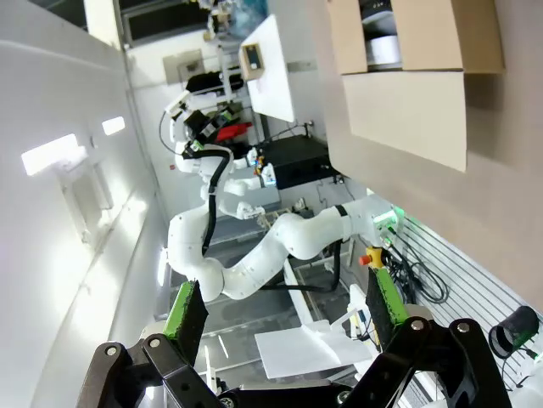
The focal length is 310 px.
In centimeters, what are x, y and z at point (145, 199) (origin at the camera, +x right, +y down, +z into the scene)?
(-207.2, -20.7, 483.8)

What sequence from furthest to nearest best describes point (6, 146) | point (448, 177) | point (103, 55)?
point (103, 55)
point (6, 146)
point (448, 177)

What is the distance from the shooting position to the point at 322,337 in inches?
46.11

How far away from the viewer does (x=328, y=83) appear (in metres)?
0.910

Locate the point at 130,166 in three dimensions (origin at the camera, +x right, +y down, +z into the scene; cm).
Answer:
(-216.8, -70.3, 441.0)

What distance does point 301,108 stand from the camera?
3.527 meters

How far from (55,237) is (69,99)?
164.7 centimetres

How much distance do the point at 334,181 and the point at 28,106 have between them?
2.908 m

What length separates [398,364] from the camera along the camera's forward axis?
3.08 inches

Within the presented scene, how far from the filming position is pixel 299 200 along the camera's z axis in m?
4.592

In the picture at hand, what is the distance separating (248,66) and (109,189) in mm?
2339

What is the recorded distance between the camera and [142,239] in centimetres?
407.5

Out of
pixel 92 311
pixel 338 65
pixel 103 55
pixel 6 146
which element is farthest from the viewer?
pixel 103 55

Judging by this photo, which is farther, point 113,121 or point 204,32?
point 204,32

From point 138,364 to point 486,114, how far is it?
511mm

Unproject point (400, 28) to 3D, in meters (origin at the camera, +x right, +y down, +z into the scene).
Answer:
(0.168, -0.237, 0.327)

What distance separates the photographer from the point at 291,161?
2682 mm

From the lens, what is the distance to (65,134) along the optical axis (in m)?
2.473

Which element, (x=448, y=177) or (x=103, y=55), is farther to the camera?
(x=103, y=55)

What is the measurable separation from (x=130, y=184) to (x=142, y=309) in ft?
6.224

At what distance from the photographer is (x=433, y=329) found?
93mm

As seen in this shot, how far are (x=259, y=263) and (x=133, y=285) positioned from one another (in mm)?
2794

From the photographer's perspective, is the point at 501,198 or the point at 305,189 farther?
the point at 305,189
